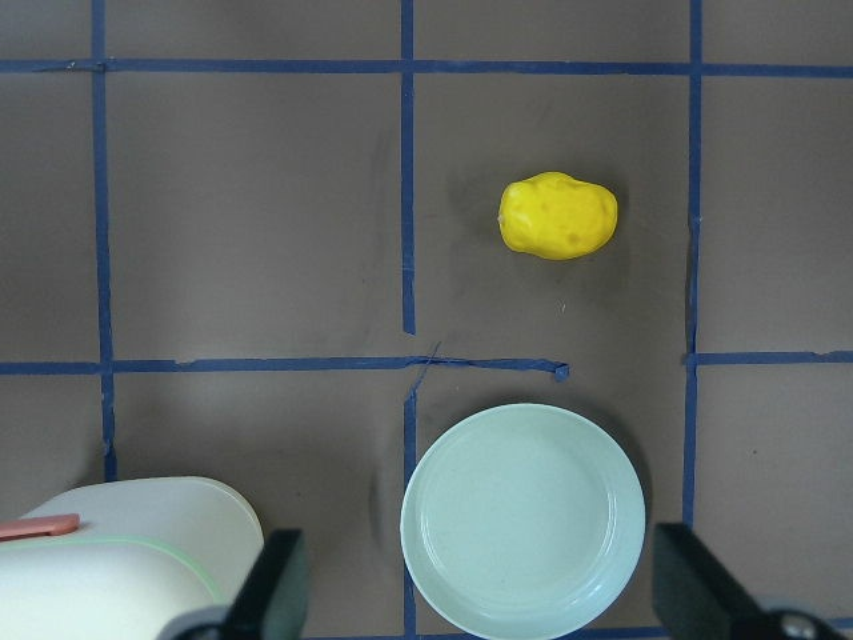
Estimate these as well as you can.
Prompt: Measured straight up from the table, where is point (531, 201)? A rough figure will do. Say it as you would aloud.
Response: forty-nine millimetres

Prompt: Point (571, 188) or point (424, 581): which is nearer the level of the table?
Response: point (424, 581)

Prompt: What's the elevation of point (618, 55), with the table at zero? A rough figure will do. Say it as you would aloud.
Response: zero millimetres

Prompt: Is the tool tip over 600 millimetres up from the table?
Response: no

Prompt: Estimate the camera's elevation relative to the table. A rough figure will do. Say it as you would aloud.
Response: five hundred six millimetres

